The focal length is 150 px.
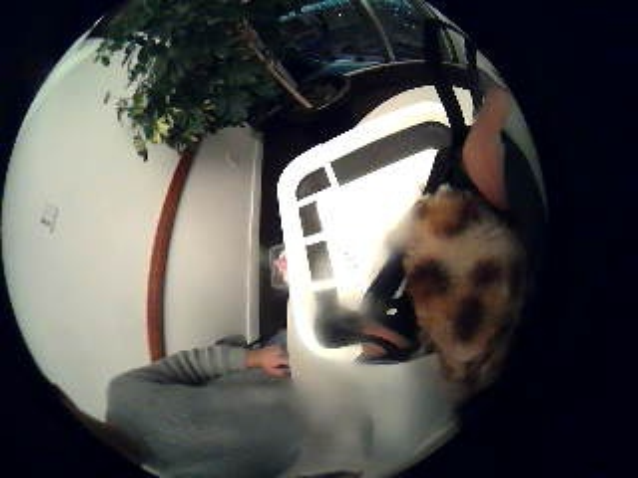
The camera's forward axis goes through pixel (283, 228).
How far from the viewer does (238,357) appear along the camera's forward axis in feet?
1.172

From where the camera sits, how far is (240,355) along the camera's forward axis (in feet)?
1.199

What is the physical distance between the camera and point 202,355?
0.339 metres
